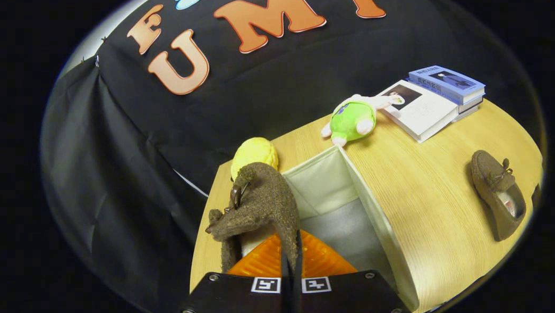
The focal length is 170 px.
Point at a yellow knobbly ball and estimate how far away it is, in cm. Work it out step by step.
Location: (255, 150)
Edges: (232, 162), (276, 150)
Span in the image = √((276 − 232)² + (162 − 150)²) = 46 px
Actual span ≈ 13.8 cm
Distance from the camera = focal length × actual span / span in the image = 170 × 13.8 / 46 = 51.0 cm
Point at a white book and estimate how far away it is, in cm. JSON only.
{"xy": [427, 110], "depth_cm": 34.7}
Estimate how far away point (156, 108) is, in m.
0.64
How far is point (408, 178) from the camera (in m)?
0.31
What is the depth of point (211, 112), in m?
0.69
